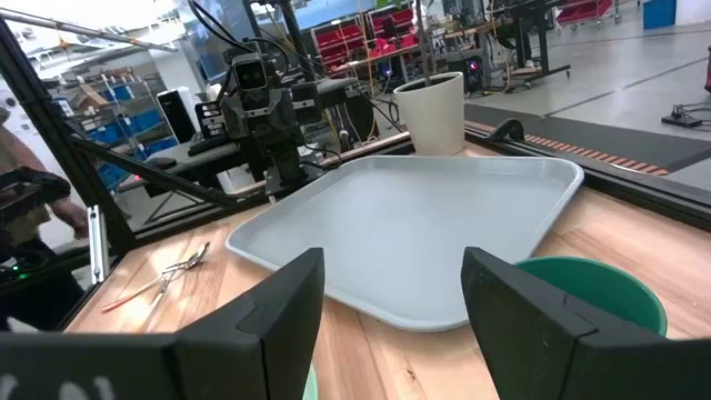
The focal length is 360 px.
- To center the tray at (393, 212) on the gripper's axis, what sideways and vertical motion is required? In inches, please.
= right by 1.5 and down by 5.9
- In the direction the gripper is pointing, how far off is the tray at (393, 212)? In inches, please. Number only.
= 16.0
